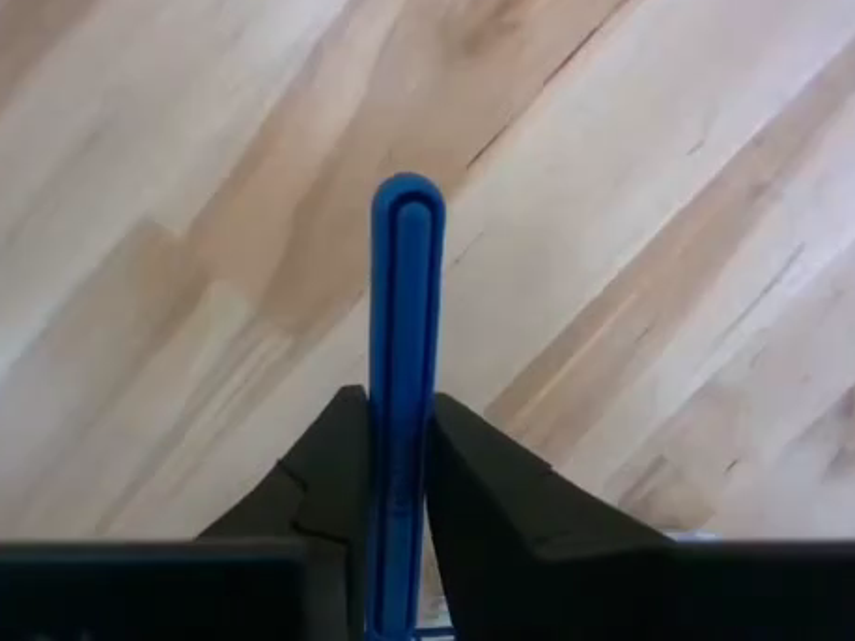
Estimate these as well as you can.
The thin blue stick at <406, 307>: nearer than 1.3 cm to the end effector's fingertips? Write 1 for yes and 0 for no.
0
